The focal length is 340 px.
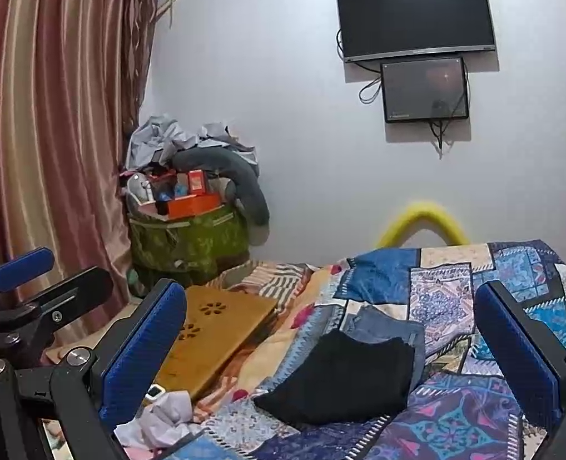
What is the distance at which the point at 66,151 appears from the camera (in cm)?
147.3

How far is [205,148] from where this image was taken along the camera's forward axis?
5.786ft

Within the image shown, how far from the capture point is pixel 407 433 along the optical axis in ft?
1.270

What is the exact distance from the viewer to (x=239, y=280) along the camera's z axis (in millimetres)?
1232

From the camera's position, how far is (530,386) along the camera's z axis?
0.071 meters

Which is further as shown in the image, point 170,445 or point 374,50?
point 374,50

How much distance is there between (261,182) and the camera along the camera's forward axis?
1.920 m

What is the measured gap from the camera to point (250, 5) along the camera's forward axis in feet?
5.369

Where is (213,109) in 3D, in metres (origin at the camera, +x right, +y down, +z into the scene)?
(-0.422, -0.694, 1.922)

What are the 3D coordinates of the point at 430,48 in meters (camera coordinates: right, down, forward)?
(0.643, -0.801, 1.273)

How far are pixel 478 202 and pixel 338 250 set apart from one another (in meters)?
0.775

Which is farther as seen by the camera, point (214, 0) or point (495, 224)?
point (214, 0)

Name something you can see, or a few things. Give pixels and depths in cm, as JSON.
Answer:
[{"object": "green bag", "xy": [188, 243], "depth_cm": 167.2}]

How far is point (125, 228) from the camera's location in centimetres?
184.8

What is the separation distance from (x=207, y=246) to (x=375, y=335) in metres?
1.124

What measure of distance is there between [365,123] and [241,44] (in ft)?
2.753

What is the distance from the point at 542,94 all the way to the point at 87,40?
7.876 feet

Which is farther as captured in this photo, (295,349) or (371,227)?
(371,227)
